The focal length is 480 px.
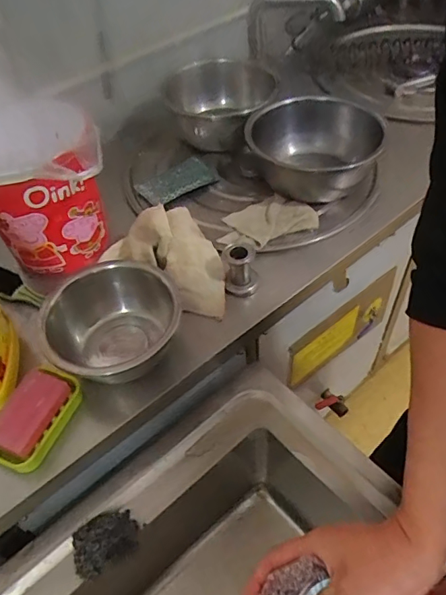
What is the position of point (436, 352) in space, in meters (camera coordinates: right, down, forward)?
(0.188, 0.049, 0.422)

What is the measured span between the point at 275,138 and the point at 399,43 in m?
0.453

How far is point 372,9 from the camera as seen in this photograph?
3.871 feet

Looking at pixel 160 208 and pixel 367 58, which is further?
pixel 367 58

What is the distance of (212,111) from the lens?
1057mm

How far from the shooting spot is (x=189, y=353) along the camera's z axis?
69.6 centimetres

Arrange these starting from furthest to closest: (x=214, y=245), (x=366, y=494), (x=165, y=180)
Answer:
(x=165, y=180) > (x=214, y=245) > (x=366, y=494)

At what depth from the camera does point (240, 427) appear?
0.696m

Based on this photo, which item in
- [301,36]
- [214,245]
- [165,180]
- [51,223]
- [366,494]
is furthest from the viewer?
[301,36]

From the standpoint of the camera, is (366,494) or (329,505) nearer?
(366,494)

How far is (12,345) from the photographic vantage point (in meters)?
0.657

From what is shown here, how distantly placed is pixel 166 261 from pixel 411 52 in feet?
2.671

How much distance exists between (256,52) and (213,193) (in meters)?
0.422

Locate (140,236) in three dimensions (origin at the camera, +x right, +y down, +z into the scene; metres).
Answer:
(-0.137, -0.102, 0.791)

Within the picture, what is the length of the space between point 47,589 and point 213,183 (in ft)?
2.299

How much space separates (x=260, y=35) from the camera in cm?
107.5

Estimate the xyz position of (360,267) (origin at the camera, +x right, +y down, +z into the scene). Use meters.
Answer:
(0.259, -0.056, 0.904)

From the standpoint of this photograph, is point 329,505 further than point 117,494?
Yes

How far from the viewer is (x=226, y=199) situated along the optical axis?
3.012ft

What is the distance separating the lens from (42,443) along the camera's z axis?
60.1 centimetres

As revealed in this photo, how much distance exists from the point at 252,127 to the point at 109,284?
1.359 feet

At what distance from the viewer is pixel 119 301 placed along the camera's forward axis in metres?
0.736

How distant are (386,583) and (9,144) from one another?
0.842 m
